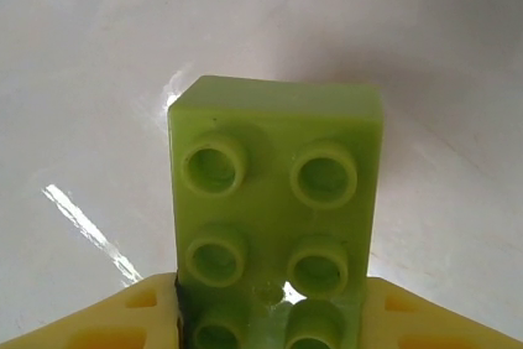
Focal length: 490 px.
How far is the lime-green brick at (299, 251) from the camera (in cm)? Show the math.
Real span ≈ 3.1 cm
Opposite edges: (177, 249), (368, 253)
Span in pixels = √((368 − 177)² + (253 − 249)²) = 191 px
Depth = focal length × real span ÷ span in pixels = 490 × 3.1 ÷ 191 = 8.0 cm
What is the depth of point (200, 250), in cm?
8.1
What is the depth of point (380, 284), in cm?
8.7
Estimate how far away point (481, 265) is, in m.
0.150
